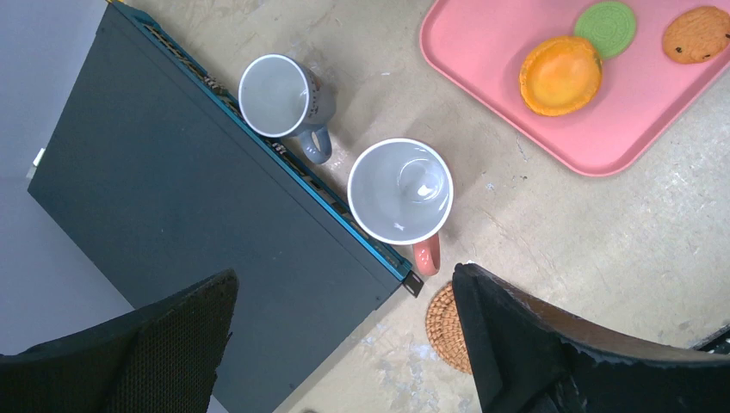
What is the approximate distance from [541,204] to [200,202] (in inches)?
14.04

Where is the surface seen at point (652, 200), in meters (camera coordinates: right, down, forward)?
(0.244, -0.008, 0.317)

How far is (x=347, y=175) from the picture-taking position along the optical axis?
400 mm

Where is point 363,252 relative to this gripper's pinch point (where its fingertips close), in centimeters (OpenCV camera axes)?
(0.1, 1.6, 21.3)

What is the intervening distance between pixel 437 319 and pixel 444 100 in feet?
0.732

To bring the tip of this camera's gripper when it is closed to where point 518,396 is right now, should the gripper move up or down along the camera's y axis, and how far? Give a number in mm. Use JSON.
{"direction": "down", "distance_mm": 21}

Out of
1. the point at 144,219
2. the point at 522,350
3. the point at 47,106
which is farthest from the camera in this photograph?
the point at 47,106

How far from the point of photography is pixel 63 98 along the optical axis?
524 mm

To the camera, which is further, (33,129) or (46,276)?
(33,129)

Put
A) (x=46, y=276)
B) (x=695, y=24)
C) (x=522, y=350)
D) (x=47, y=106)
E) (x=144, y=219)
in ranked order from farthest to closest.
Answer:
(x=47, y=106) > (x=46, y=276) > (x=144, y=219) > (x=695, y=24) > (x=522, y=350)

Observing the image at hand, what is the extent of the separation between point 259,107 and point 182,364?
264mm

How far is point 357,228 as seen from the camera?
37.0cm

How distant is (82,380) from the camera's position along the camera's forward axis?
65 mm

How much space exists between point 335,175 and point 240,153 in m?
0.101

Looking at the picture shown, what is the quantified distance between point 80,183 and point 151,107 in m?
0.153

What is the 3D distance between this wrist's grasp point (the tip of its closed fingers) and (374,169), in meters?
0.151

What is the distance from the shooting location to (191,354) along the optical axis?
0.347 feet

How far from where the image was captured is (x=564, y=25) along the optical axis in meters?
0.314

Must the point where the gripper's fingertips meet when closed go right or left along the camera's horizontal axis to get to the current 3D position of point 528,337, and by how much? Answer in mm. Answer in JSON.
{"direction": "right", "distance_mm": 44}

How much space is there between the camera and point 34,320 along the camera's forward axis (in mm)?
439

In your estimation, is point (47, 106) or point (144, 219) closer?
point (144, 219)

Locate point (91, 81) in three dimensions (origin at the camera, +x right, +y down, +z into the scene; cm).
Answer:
(-32.8, -15.1, 42.9)

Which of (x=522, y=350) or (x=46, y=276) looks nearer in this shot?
(x=522, y=350)

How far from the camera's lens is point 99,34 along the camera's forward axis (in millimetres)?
417

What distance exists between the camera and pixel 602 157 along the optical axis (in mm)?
322

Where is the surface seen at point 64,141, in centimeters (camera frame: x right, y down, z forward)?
(-38.4, -8.6, 45.8)

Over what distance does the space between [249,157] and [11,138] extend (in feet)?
1.309
